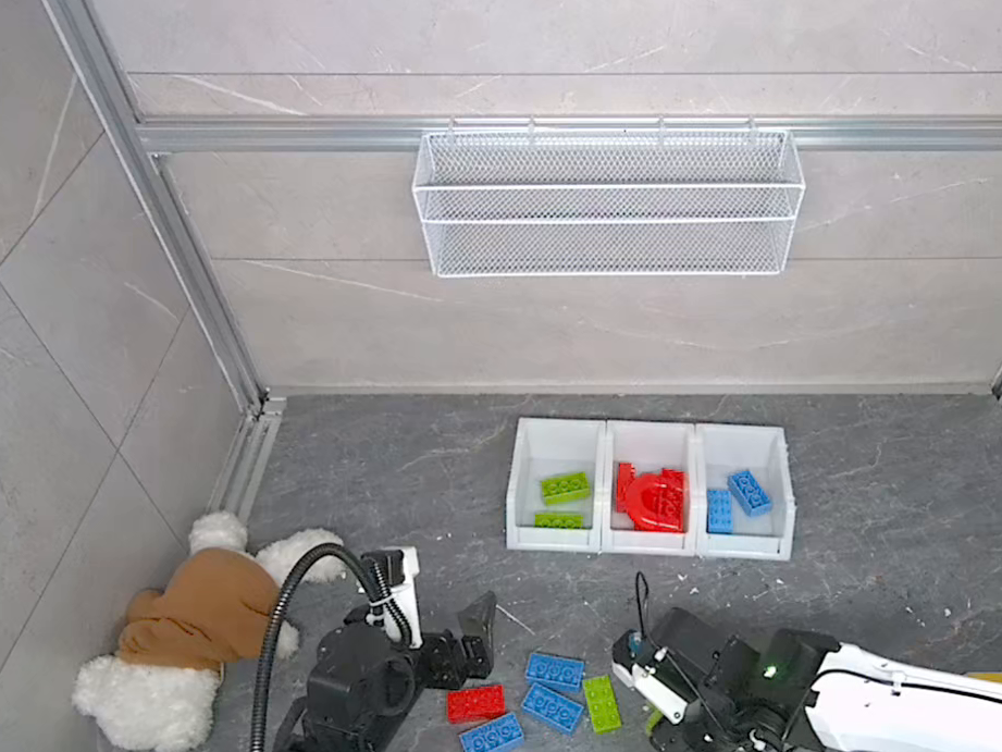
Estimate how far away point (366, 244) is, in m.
1.065
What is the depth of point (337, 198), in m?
1.015
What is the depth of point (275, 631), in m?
0.572
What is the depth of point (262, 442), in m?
1.200
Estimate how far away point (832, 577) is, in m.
1.020
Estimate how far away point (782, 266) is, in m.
0.962
